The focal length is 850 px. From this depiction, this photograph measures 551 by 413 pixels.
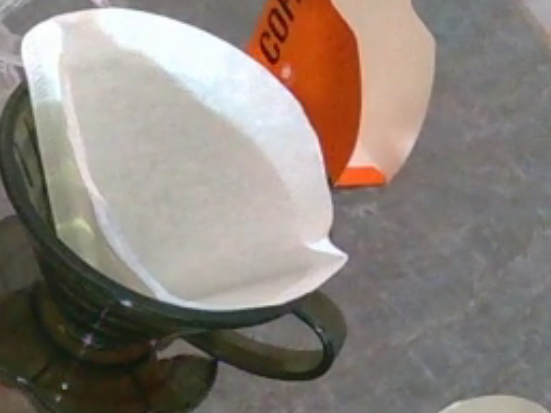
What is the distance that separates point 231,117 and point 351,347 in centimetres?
24.1

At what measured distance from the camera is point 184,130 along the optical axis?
271mm

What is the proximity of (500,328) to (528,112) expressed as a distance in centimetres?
27.5

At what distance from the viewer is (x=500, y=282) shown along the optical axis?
594 mm

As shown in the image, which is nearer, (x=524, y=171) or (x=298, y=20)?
(x=298, y=20)

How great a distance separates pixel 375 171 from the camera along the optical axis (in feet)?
1.90

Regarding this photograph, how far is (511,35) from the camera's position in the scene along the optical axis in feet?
2.83

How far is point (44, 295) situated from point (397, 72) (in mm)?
317

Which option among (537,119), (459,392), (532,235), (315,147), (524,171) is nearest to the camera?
(315,147)

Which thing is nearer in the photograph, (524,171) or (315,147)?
(315,147)

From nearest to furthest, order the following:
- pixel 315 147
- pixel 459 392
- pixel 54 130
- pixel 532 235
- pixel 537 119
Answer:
pixel 54 130, pixel 315 147, pixel 459 392, pixel 532 235, pixel 537 119

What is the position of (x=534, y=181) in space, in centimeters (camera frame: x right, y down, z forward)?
(20.3, -1.8, 70.6)

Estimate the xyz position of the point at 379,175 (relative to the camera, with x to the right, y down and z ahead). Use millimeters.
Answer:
(68, -20, 587)

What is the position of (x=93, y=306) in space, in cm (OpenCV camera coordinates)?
(-5.1, 2.8, 23.1)

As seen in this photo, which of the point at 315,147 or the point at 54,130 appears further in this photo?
the point at 315,147

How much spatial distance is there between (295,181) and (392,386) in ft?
0.83

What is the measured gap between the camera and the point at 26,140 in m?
0.23

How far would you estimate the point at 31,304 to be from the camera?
28.4 centimetres

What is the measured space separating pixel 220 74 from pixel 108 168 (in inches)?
2.12

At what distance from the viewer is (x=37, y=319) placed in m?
0.28

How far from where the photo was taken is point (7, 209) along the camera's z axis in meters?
0.42

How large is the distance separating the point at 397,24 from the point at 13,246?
0.32m

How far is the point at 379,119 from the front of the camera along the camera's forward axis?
0.54m
